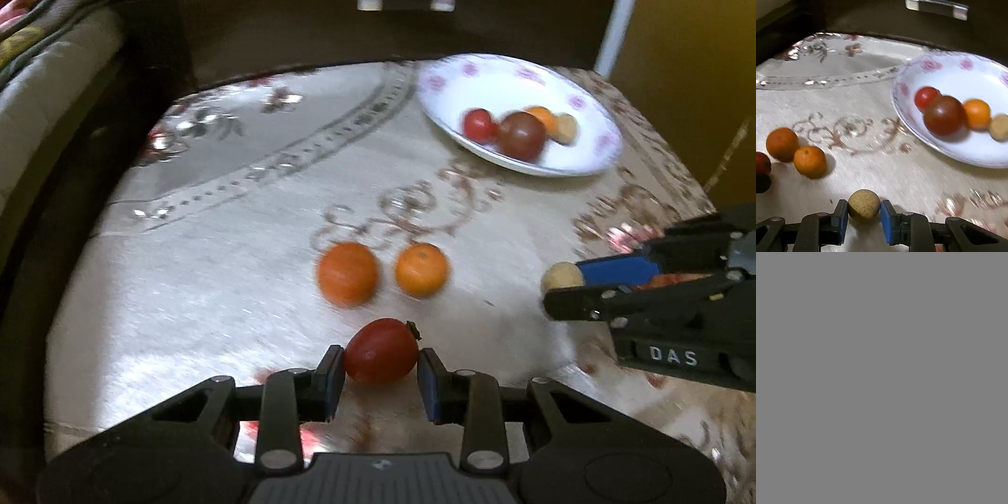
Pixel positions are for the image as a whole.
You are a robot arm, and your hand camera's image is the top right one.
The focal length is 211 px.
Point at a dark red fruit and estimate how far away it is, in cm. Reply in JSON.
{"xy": [945, 115], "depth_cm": 17.5}
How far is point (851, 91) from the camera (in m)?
0.267
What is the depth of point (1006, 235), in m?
0.140
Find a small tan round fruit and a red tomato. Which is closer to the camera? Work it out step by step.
Small tan round fruit: at (864, 205), depth ~ 13.6 cm
Red tomato: at (926, 96), depth ~ 20.5 cm
Compare the depths: 13.6 < 20.5
Closer to the camera: small tan round fruit
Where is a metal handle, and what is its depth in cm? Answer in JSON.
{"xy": [936, 6], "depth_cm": 22.9}
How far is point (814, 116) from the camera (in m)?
0.247
